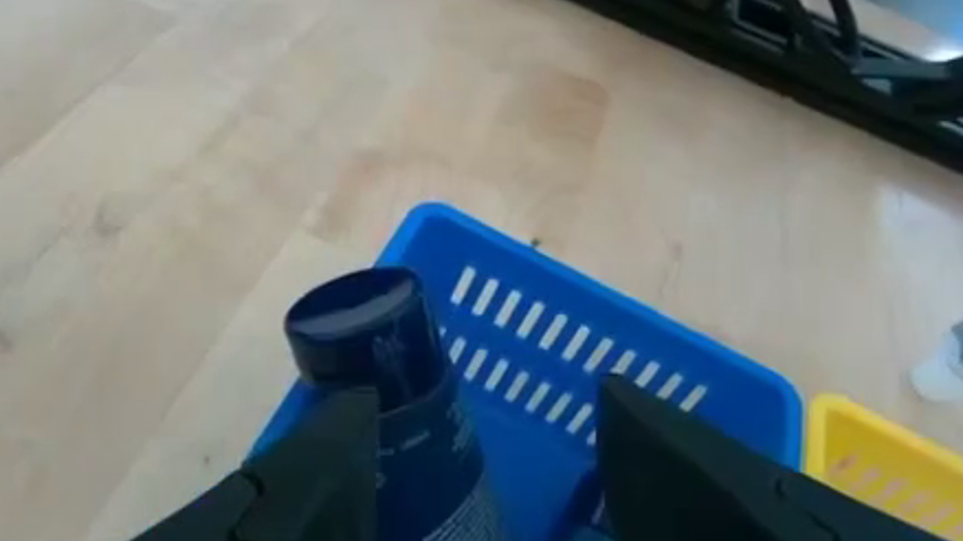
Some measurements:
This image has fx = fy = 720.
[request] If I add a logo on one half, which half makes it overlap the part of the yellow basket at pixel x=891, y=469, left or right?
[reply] right
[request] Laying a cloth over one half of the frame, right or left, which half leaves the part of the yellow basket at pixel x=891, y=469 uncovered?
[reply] left
